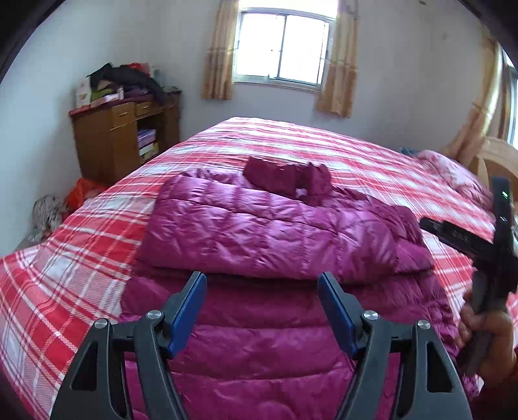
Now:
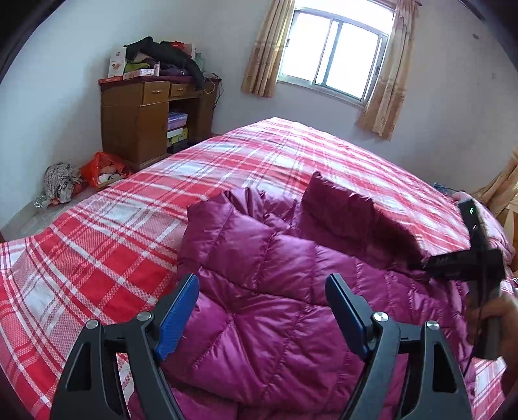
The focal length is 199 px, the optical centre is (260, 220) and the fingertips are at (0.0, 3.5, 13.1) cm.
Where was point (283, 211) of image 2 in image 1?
[224, 179]
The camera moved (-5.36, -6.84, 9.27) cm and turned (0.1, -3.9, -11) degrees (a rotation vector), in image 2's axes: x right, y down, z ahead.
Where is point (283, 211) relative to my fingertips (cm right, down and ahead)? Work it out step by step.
Match in image 1: (224, 179)
Lens distortion: small
Corrected for the turn = (224, 179) rotated by (-0.1, 3.9, 11) degrees = (246, 175)
Disparity in x = 246 - 283 = -37 px
Pixels from centre = 246 - 260 = -14 px
Depth = (focal length · move right - pixels from centre · move ahead) / disparity = (199 · (-5.36) - (-14) · 9.27) / (-37) = (-1066.64 - (-129.78)) / (-37) = -936.86 / (-37) = 25.3 cm
Right of the camera = (x - centre x) · depth / focal length = (283 - 260) · 25.3 / 199 = 2.9 cm
Down from the camera = (y - centre y) · depth / focal length = (211 - 220) · 25.3 / 199 = -1.1 cm
From the fingertips = (right, down, depth) - fingertips = (2.9, -1.1, 25.3) - (0.0, 3.5, 13.1) = (2.9, -4.6, 12.2) cm
Would the fingertips close on that exact spot? no
